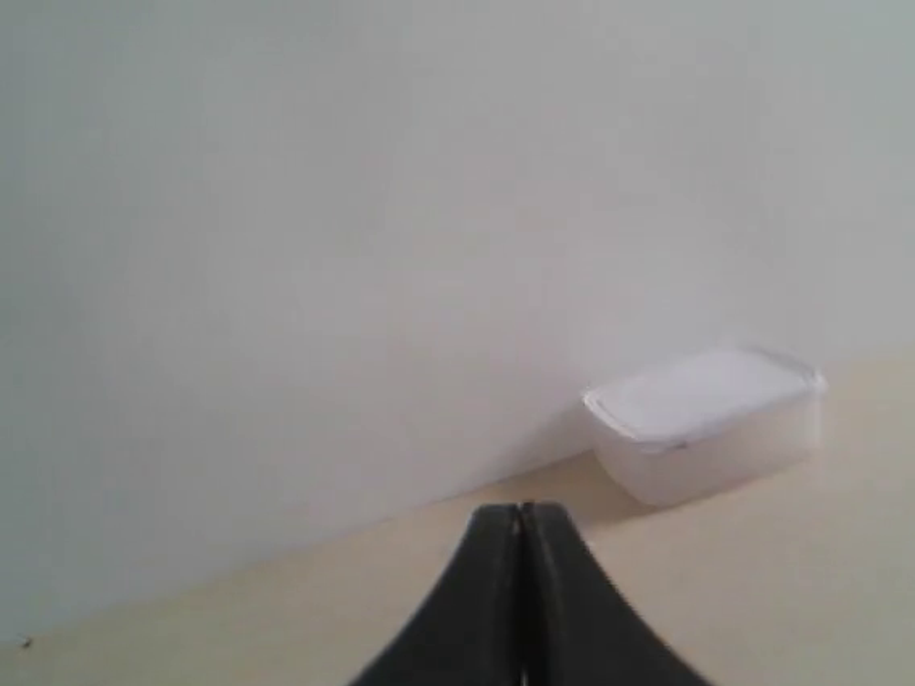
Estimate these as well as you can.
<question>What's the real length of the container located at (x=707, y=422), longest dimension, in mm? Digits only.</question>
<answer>202</answer>
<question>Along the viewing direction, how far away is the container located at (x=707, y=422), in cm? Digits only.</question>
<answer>62.7</answer>
